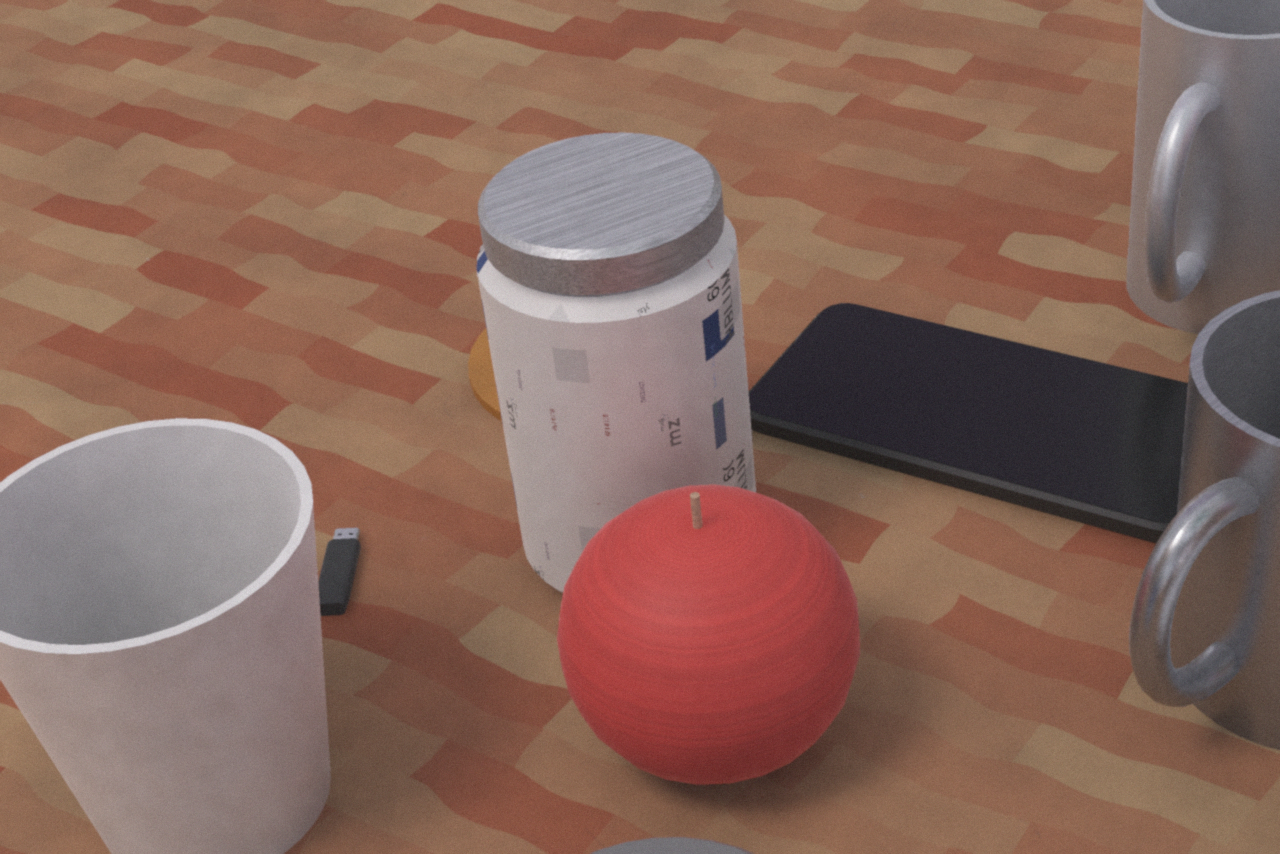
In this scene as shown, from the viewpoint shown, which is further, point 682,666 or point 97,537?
point 97,537

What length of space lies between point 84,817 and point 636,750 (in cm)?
16.1

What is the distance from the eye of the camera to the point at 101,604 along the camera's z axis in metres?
0.545

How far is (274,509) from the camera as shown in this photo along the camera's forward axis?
52.9 centimetres

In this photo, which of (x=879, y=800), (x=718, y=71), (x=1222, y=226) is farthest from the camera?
(x=718, y=71)

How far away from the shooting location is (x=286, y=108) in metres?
0.894

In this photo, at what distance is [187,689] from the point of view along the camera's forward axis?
0.475 metres

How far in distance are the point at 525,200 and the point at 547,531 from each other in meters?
0.102

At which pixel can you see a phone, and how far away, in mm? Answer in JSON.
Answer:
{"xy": [982, 416], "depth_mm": 647}

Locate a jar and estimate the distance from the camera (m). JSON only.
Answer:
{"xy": [612, 333], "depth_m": 0.533}

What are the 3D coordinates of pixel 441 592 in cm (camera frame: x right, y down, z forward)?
(-6.2, 5.1, 61.4)

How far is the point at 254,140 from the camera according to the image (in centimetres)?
87.1

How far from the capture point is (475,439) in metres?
0.677

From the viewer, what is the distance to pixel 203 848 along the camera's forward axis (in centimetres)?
51.7

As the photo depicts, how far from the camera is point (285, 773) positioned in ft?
1.696

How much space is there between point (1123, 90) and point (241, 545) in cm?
46.0

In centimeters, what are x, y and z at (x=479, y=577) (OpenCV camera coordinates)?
(-5.0, 4.7, 61.8)

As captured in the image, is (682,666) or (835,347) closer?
(682,666)

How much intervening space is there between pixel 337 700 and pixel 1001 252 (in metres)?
0.312
